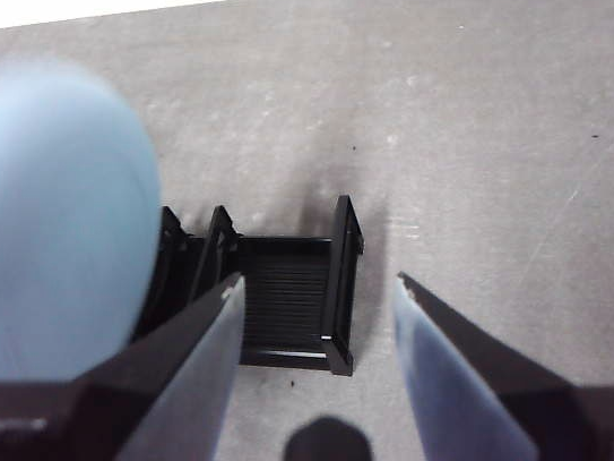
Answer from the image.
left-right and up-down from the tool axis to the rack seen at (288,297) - 2.7 centimeters left; 17.8 centimeters down
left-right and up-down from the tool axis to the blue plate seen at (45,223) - 14.5 centimeters left; 4.4 centimeters down
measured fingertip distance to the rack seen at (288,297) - 32.1 centimeters
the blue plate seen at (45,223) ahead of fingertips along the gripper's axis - 13.1 centimeters
